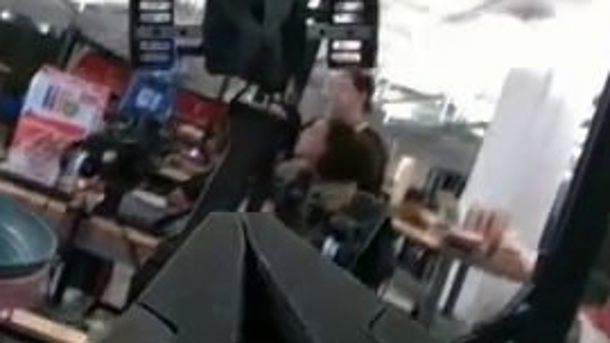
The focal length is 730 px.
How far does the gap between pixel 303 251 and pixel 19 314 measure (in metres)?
0.873

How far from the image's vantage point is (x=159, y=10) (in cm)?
53.4

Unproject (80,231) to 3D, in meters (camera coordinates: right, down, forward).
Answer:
(-0.570, 0.153, 1.805)

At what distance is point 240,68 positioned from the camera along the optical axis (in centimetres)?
49.2

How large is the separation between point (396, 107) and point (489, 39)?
84.8 centimetres

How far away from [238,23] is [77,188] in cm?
160.8

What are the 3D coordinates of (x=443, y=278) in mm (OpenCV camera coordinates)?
(874, 689, 5043)

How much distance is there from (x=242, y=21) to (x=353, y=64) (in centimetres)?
9.5

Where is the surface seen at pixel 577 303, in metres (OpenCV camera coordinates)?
(0.281, 0.137, 0.840)

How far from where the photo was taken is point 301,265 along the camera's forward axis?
87 millimetres

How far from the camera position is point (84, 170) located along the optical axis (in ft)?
6.701

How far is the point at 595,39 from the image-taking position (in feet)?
18.463

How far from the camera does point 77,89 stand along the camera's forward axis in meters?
2.231

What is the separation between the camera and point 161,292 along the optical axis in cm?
7.6

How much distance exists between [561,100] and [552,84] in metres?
0.129

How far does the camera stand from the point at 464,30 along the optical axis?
578.6 centimetres

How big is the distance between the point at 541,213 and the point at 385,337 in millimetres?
5645

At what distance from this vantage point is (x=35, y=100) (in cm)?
220.6
